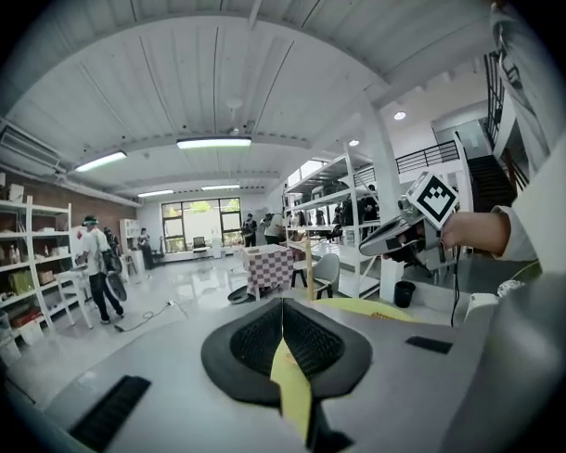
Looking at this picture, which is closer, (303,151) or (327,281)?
(327,281)

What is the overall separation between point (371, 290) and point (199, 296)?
9.088ft

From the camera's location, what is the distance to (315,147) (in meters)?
2.67

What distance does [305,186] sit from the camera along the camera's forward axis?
8.824 feet

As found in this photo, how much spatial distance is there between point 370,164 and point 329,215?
18.752 feet

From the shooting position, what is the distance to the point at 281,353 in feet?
1.19

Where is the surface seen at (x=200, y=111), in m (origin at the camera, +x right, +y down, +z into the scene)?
(-1.202, -1.704, 1.545)

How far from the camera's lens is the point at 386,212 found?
1480 millimetres

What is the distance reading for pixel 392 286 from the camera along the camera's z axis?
1.43m

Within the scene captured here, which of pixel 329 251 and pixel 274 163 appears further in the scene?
pixel 274 163

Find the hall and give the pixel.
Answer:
[95, 270]

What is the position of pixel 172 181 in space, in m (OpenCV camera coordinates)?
(-3.151, -1.298, 3.267)

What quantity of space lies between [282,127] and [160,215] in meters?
5.40

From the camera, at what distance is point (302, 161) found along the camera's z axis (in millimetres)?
3299

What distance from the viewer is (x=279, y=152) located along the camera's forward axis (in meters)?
3.23

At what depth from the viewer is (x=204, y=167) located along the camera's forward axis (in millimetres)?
3347

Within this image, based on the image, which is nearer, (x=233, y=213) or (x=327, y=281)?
(x=327, y=281)

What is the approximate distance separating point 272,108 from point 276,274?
8.105 ft
